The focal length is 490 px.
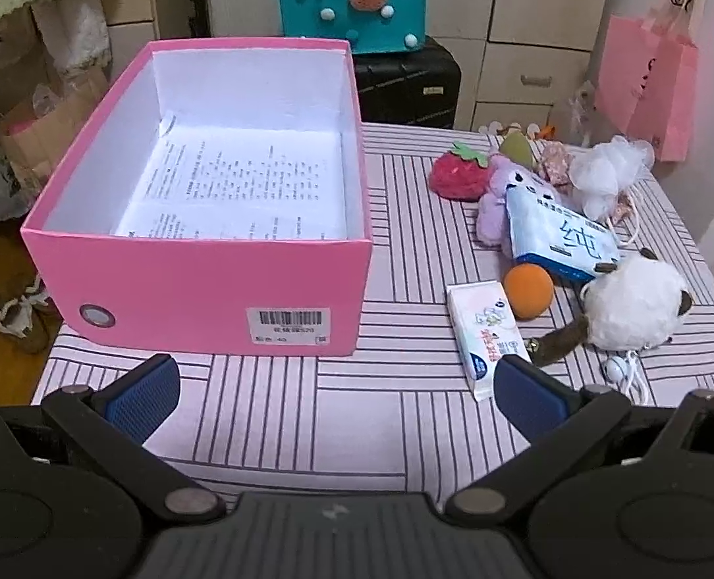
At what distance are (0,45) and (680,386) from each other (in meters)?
1.560

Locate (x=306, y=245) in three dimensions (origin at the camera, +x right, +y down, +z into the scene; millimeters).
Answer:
(-25, -22, 246)

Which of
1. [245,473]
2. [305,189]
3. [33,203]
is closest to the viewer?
[245,473]

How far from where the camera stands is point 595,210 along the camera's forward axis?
0.402 meters

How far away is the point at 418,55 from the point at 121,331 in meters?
0.902

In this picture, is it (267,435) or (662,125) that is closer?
(267,435)

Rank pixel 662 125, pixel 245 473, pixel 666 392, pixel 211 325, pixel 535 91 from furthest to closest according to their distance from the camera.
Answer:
pixel 535 91
pixel 662 125
pixel 666 392
pixel 211 325
pixel 245 473

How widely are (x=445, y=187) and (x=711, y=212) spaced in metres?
0.752

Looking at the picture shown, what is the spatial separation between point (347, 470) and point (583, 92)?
1297 mm

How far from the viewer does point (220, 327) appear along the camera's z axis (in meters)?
0.297

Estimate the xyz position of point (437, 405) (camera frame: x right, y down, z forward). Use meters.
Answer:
(0.052, 0.076, 0.311)

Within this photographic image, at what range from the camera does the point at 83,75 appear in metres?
0.984

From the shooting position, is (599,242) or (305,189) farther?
(305,189)

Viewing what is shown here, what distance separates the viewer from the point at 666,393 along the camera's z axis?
32.2 centimetres

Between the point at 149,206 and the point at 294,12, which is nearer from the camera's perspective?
the point at 149,206

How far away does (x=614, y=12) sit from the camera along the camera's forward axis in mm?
1038

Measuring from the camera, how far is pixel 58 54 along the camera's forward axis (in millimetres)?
962

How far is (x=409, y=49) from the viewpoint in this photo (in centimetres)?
94.4

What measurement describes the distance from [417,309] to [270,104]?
10.56 inches

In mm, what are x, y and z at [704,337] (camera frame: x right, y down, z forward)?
(311, 50, 359)

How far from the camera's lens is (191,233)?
391 millimetres

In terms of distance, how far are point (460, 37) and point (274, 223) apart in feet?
3.206

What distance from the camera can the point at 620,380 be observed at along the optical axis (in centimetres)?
32.7
